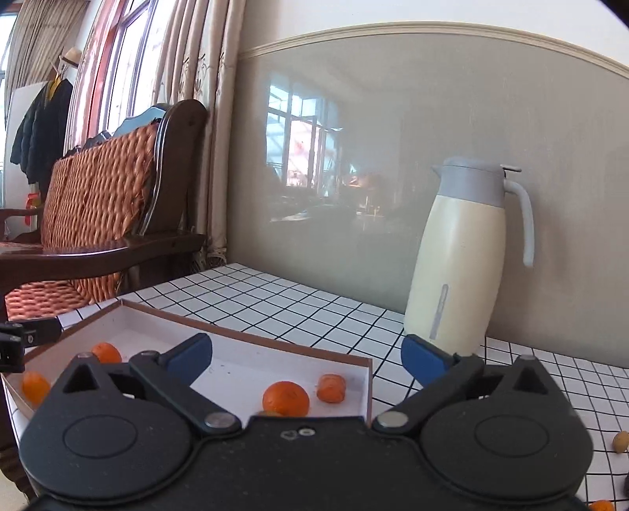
Edge to edge, the lumpy orange chunk spans 2.9 cm.
In camera coordinates, the lumpy orange chunk has a depth of 26.9 cm.
